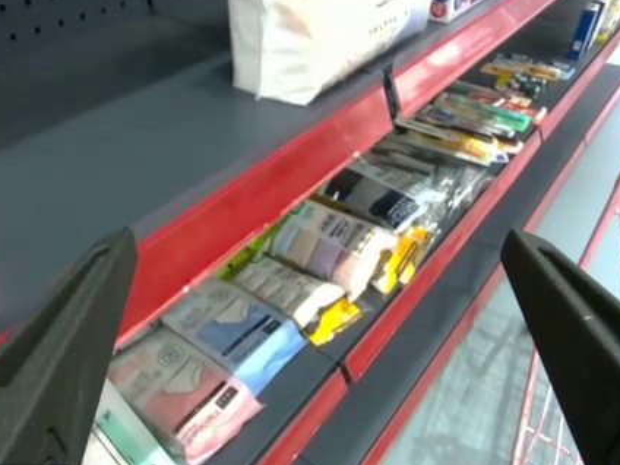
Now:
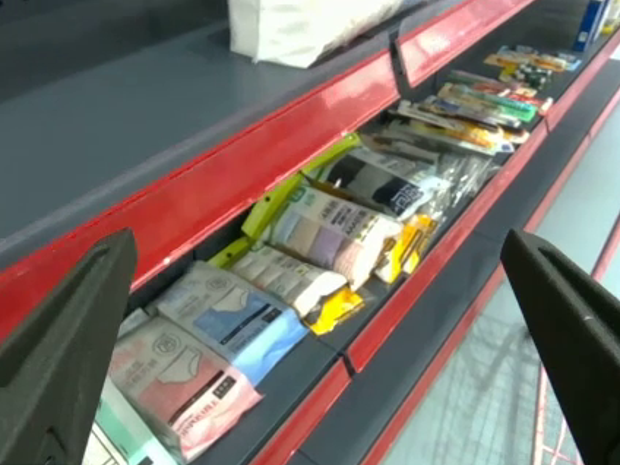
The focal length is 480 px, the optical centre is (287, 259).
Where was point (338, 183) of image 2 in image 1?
[336, 196]
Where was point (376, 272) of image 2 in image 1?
[373, 283]
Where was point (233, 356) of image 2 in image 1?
[234, 366]
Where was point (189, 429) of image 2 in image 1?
[193, 438]
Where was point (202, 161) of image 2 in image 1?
[210, 202]
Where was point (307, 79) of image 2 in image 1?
[306, 118]
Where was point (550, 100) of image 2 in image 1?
[544, 109]
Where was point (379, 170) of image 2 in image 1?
[376, 183]
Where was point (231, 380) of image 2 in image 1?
[233, 391]
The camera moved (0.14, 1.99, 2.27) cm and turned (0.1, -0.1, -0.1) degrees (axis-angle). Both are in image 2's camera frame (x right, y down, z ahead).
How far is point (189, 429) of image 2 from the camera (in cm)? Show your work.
Same point in image 1: (193, 438)
Lens distortion: small
With the camera's turn undone = (193, 438) rotated by (-0.1, 0.1, 0.1) degrees = (193, 439)
Shift in y = 439 − 429 = 10 px
Pixels from centre = 439 − 259 = 180 px
Depth = (focal length × move down − pixels from centre × move ahead) / shift = (480 × 1.99 − 180 × 2.27) / 10 = (955.2 − 408.6) / 10 = 546.6 / 10 = 54.7 cm
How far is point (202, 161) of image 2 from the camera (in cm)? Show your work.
Same point in image 1: (210, 202)
Lens distortion: small
With the camera's turn undone = (210, 202) rotated by (-0.1, 0.1, 0.1) degrees = (211, 203)
Shift in y = 203 − 161 = 42 px
Pixels from centre = 203 − 259 = -56 px
Depth = (focal length × move down − pixels from centre × move ahead) / shift = (480 × 1.99 − (-56) × 2.27) / 42 = (955.2 − (-127.12)) / 42 = 1082.32 / 42 = 25.8 cm
